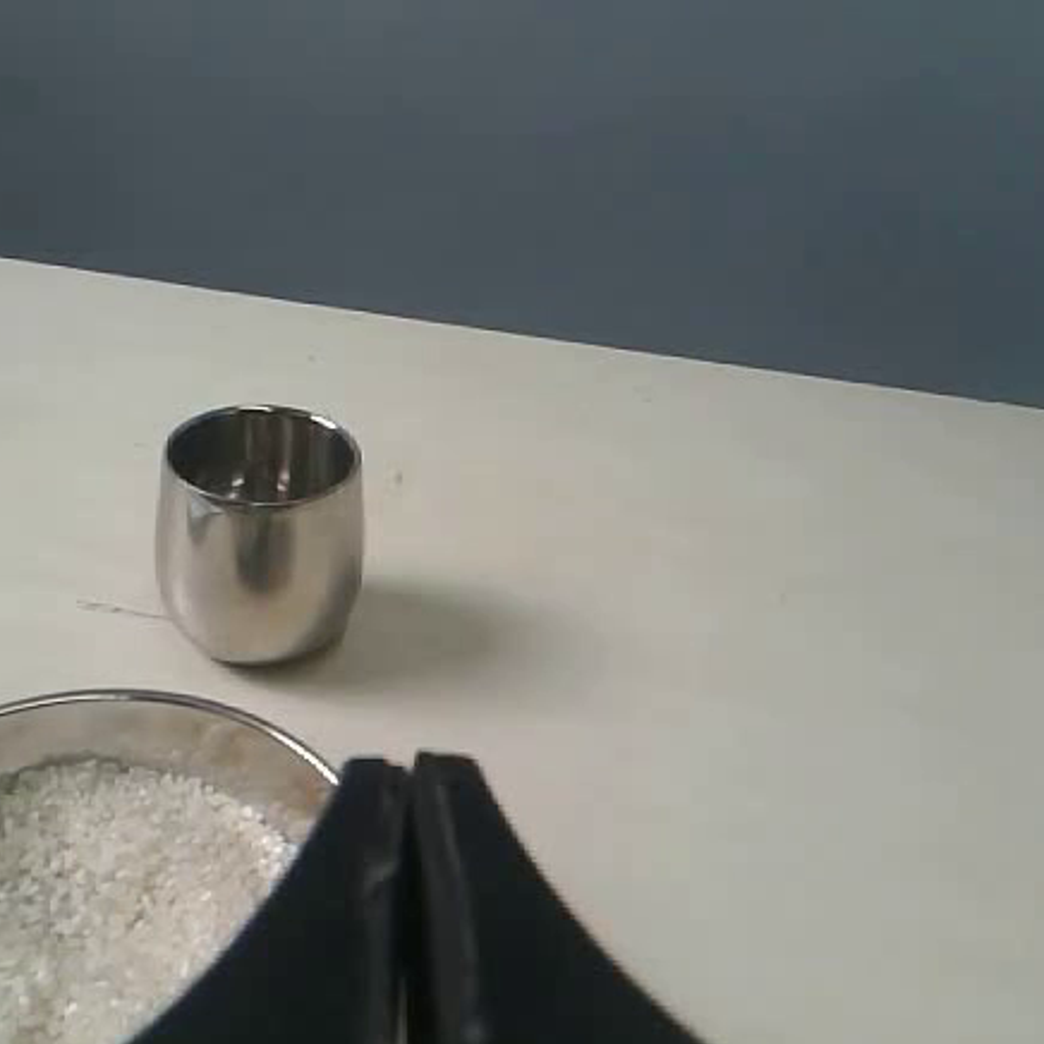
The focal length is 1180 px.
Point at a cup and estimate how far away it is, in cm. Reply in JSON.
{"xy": [259, 516], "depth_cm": 37.5}
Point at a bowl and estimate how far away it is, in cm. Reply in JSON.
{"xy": [207, 741], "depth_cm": 31.4}
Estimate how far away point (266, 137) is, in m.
0.837
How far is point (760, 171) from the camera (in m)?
0.794
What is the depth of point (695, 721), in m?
0.421
